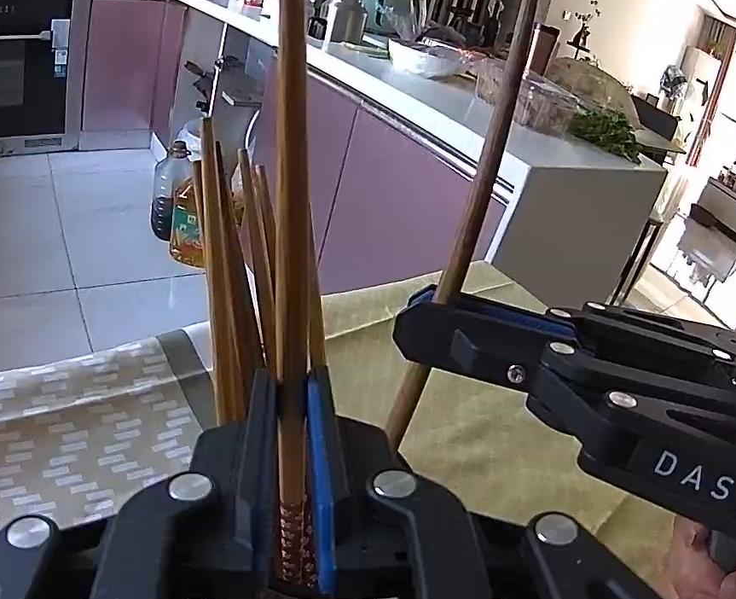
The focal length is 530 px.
Is the separation between the spot at pixel (93, 188) and the camera under 4 m? (yes/no) yes
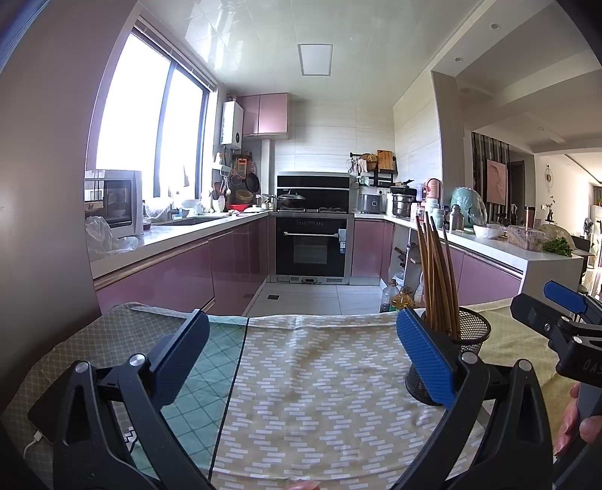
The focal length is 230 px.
Is the separation between the spot at pixel (289, 310) and the camera under 2.6 m? (yes/no) yes
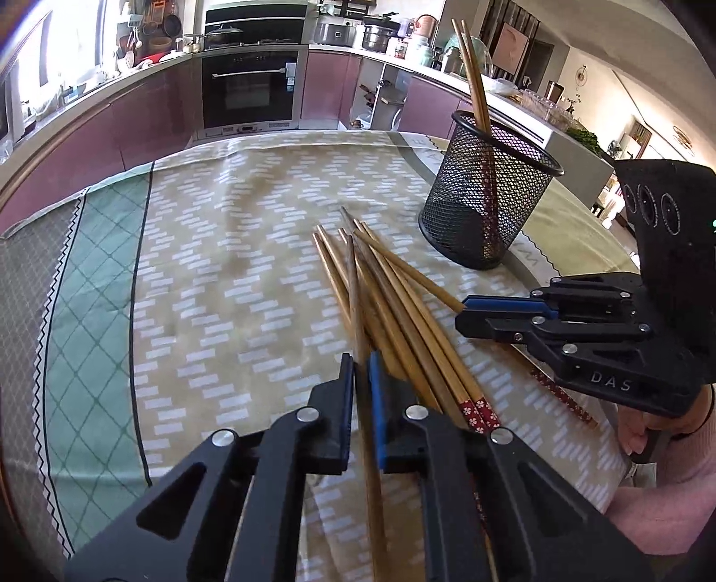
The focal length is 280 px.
Is the separation between the spot at pixel (556, 395) and the camera under 0.063 m? (yes/no) no
